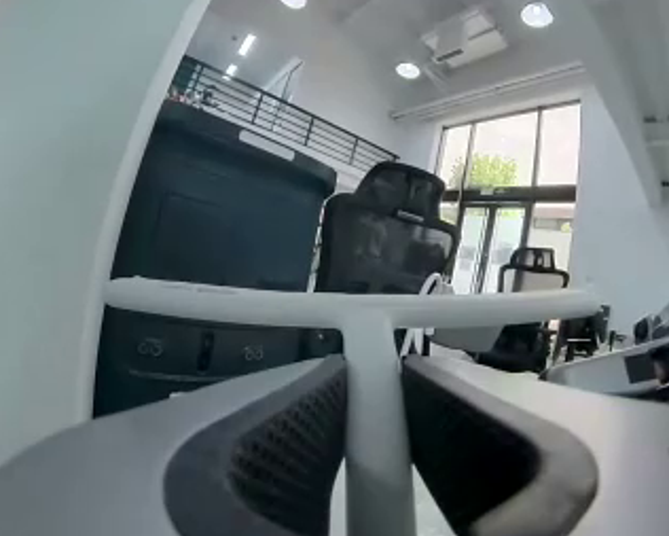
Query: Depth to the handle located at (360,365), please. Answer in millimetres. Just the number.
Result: 117
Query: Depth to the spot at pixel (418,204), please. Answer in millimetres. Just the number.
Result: 998
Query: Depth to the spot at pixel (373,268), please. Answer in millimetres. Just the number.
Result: 1073
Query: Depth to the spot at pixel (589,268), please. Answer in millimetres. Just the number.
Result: 3738
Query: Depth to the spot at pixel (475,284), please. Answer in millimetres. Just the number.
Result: 5495
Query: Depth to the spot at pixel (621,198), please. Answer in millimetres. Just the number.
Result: 3378
